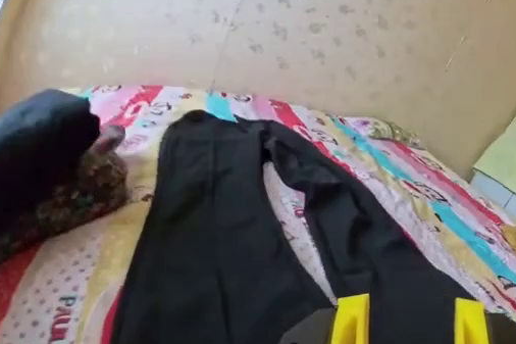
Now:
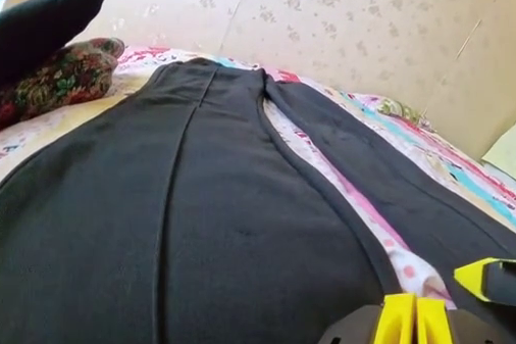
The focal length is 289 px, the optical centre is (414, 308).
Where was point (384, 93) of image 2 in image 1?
[375, 114]
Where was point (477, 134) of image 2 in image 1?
[467, 143]
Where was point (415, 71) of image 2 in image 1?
[403, 89]
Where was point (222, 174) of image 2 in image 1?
[263, 326]
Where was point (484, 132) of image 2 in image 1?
[474, 140]
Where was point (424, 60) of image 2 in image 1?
[412, 77]
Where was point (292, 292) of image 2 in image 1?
out of view
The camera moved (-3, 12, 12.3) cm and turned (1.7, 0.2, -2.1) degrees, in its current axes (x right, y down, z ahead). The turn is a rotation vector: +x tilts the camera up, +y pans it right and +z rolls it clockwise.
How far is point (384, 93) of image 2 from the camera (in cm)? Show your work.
Same point in image 1: (375, 114)
Lens distortion: too large to triangulate
Depth by eye ≈ 145.3 cm
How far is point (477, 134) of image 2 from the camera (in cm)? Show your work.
Same point in image 1: (467, 143)
Lens distortion: too large to triangulate
Depth by eye ≈ 196.9 cm
